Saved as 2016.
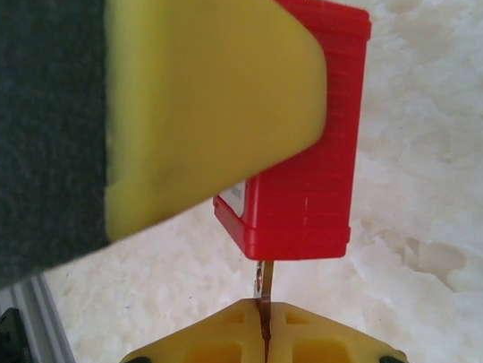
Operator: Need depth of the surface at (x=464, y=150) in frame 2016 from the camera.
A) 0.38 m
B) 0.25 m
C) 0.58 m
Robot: B)
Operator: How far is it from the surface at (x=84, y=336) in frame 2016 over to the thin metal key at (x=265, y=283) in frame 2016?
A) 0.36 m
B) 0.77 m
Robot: A)
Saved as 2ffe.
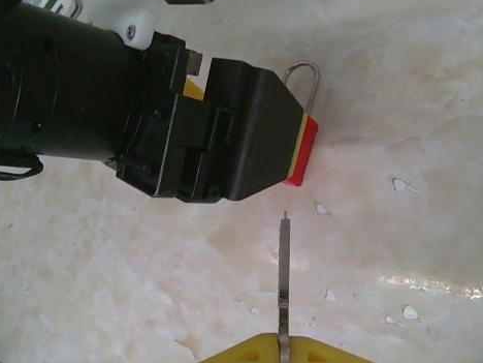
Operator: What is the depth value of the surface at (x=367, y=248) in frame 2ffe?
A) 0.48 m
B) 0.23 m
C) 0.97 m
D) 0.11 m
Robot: B)
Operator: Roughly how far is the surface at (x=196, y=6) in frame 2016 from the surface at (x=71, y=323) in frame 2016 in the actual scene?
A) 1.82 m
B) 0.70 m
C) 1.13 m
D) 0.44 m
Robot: D)
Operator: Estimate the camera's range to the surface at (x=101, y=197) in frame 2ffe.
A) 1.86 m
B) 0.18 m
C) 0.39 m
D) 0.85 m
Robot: C)
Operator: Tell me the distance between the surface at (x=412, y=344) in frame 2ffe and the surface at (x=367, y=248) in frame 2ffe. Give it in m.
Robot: 0.06 m
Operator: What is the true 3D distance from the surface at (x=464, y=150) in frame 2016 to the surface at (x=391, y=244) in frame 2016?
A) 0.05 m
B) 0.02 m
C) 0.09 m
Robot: C)
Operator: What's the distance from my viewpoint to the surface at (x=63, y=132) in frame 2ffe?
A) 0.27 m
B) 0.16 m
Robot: B)
